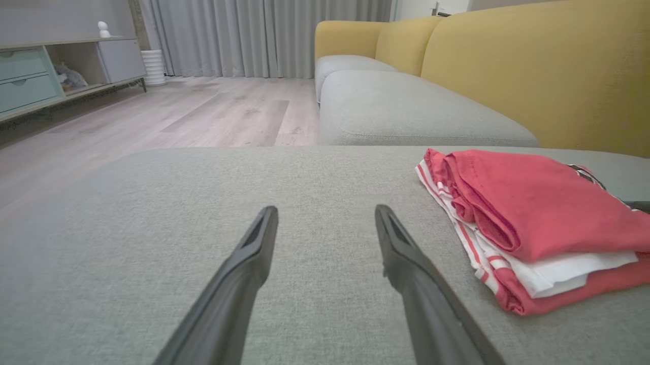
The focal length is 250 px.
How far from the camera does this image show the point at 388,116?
63.5 cm

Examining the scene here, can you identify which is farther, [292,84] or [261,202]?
[292,84]

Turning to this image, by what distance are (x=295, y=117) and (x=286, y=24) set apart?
2.052m

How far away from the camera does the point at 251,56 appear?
10.710ft

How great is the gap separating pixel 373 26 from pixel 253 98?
1374 mm

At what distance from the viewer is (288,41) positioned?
3.197m

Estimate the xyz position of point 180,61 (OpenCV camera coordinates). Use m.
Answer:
(-1.929, -1.763, 3.245)

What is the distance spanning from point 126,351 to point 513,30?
1.177m

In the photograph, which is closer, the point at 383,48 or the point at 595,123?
the point at 595,123

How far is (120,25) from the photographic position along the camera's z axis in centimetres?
242.8

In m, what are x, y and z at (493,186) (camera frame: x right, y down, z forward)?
(0.150, -0.005, 0.216)

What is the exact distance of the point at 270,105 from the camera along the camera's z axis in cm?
210.5

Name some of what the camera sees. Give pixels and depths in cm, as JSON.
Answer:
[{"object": "garment", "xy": [533, 212], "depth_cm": 20.0}]

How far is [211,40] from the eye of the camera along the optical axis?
314.3 cm

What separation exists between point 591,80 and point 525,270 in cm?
70.6

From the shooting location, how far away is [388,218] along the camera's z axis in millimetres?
96

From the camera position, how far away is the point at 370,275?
0.600 ft

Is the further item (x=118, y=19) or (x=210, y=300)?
(x=118, y=19)
